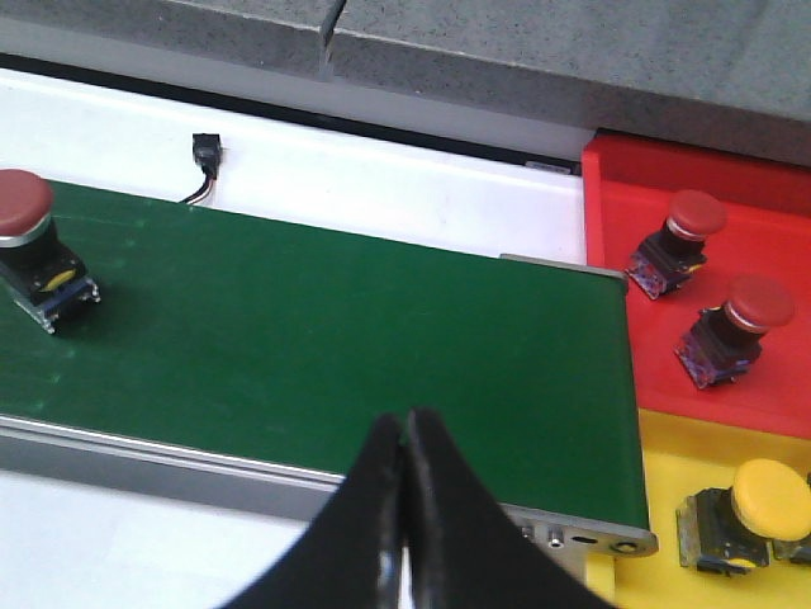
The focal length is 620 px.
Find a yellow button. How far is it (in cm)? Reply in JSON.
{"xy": [769, 494], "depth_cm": 29.1}
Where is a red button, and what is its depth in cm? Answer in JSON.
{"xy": [27, 196], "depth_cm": 27.6}
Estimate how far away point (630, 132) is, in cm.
49.6
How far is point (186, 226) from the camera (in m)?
0.365
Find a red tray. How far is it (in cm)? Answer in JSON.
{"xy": [631, 176], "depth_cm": 52.5}
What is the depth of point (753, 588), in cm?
33.9
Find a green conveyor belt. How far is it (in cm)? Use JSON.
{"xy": [246, 336], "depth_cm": 32.5}
